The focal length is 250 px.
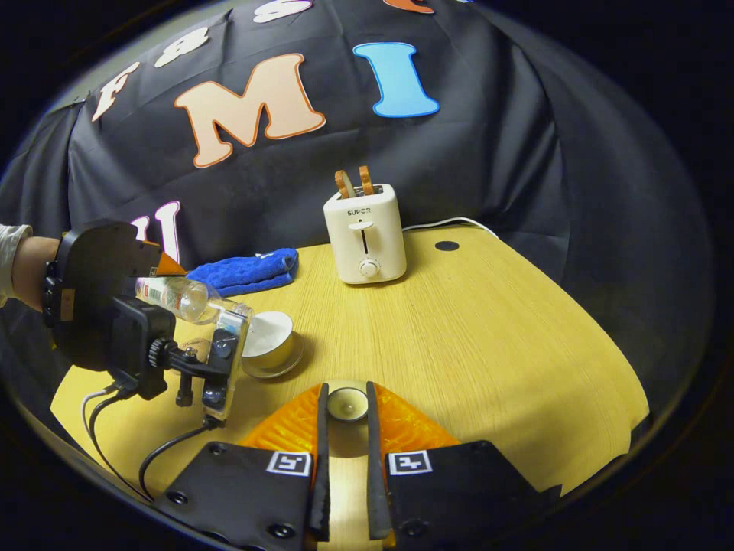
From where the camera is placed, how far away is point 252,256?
2.149 ft

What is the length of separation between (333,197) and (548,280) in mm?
446

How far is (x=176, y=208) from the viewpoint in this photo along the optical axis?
57.4 cm

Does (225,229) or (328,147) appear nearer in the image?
(328,147)

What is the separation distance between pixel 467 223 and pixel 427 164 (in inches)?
8.31

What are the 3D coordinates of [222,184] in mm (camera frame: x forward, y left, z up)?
(564, 405, 301)

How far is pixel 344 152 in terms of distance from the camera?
54.3cm

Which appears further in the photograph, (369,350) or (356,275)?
(356,275)

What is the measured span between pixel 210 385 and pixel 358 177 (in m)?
0.582

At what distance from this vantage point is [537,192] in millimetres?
531

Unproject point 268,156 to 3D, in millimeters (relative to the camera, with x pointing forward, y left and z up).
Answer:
(536, 250, 358)

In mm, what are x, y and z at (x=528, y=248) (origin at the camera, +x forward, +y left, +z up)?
(617, -486, 95)

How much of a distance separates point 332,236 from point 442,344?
0.258 m

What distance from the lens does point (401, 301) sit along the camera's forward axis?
37.1 cm

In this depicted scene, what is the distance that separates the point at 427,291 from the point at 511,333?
158 mm

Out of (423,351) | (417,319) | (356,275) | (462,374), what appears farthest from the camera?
(356,275)

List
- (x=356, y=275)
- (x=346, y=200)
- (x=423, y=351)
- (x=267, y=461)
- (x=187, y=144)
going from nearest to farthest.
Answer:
(x=267, y=461), (x=423, y=351), (x=346, y=200), (x=356, y=275), (x=187, y=144)

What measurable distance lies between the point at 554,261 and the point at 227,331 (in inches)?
32.28

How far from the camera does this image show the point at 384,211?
0.368m

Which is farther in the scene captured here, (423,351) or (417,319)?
(417,319)

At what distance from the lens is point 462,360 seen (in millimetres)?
241

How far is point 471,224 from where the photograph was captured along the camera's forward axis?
0.628 meters

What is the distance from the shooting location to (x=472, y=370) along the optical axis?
0.225 meters
